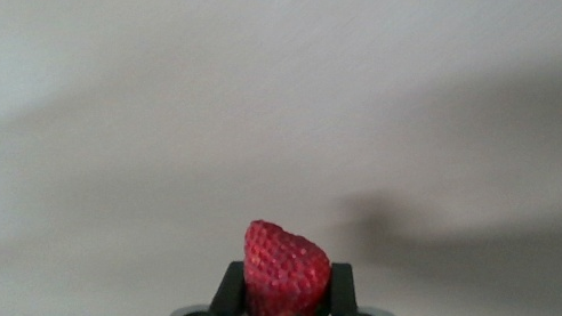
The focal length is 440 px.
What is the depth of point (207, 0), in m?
0.207
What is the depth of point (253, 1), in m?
0.198
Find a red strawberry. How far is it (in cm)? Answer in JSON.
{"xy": [287, 268], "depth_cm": 13.8}
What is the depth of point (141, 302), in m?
0.262
